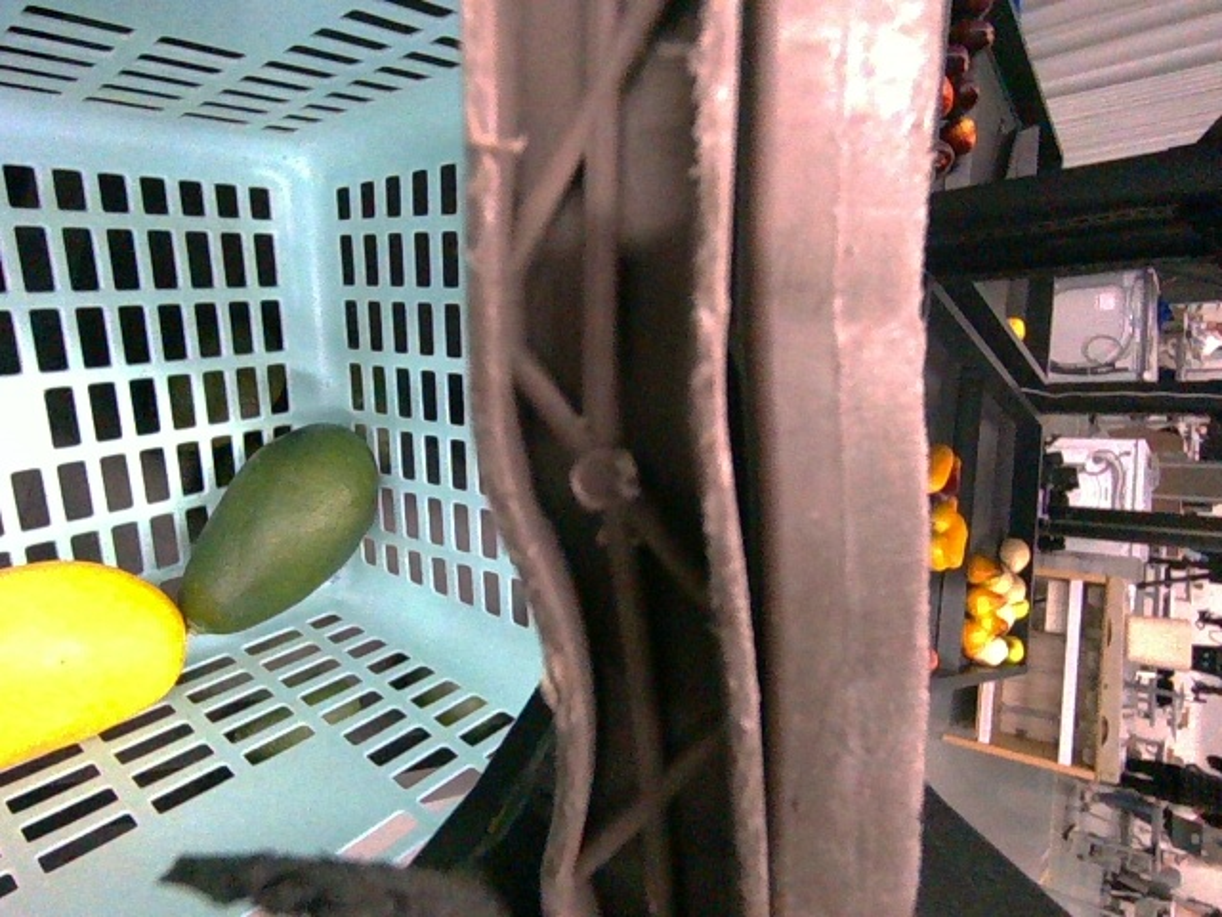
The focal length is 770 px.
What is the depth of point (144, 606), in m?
0.26
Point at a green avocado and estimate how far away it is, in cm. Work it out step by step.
Pixel: (291, 520)
Opposite edges: (229, 486), (324, 580)
Size in the image = sqrt((324 - 229)^2 + (580 - 486)^2) = 134 px
Real size ≈ 5.2 cm
Distance = focal length * real size / size in the image = 770 * 5.2 / 134 = 29.9 cm
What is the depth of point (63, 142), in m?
0.25
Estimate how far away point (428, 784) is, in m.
0.25
